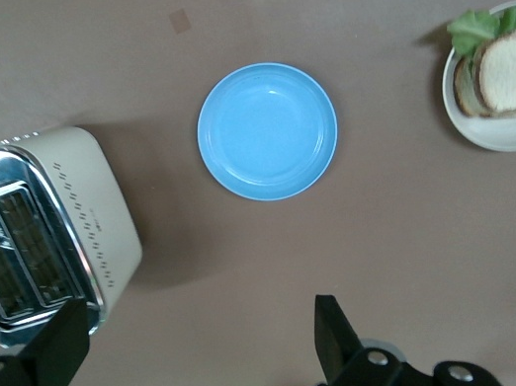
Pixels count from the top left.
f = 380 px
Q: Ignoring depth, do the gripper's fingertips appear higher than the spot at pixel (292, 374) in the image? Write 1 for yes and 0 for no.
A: 1
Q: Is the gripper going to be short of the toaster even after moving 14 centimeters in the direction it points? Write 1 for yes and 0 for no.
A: 1
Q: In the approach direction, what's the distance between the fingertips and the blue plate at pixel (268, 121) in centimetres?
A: 40.3
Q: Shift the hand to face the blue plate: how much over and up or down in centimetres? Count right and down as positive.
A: (6.7, -8.3)
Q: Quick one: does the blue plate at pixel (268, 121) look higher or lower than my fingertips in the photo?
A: higher
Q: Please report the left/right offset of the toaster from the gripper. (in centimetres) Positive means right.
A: -21.4
